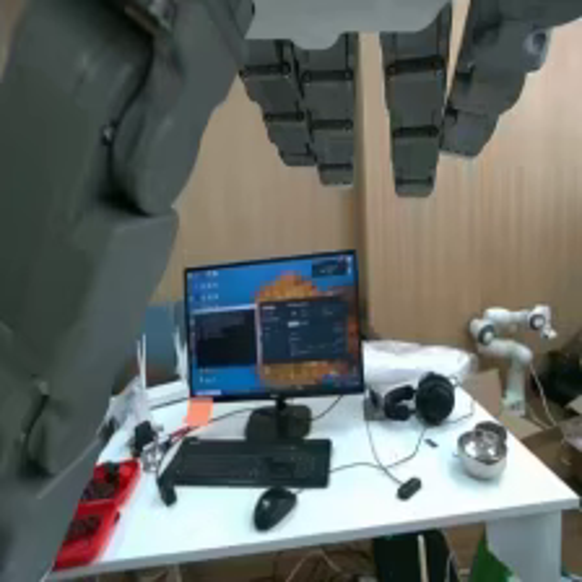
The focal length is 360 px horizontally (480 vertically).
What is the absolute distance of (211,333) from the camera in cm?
111.8

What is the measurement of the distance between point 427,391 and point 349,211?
1853 mm

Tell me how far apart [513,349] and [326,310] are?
203.4 cm

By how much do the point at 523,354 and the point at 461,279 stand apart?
0.561 metres

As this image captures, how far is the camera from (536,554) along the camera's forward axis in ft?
2.487

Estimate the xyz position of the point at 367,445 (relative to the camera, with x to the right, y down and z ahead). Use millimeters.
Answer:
(201, 325, 982)

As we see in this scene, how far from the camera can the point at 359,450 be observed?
96.3 centimetres

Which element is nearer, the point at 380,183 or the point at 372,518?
the point at 372,518

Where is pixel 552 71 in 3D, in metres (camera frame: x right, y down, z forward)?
(1.855, -1.187, 2.547)

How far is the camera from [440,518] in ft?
2.417

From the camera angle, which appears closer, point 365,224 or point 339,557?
point 339,557

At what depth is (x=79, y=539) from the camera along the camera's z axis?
768 millimetres

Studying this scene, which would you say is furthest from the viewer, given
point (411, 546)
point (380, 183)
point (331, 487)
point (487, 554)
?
point (380, 183)

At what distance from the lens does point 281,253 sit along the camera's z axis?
278.4cm

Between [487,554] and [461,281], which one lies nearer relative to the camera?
[487,554]

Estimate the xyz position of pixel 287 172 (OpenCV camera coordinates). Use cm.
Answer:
(-5.9, -67.1, 271.4)

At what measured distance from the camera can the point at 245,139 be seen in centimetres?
268.1

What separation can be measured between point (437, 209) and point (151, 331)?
220.3 cm

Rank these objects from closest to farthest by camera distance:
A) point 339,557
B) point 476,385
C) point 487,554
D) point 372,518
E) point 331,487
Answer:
1. point 372,518
2. point 331,487
3. point 487,554
4. point 339,557
5. point 476,385

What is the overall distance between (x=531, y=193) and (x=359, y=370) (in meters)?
2.329

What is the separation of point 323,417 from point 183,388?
609 millimetres

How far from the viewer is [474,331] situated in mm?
2496

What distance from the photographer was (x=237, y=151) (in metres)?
2.688
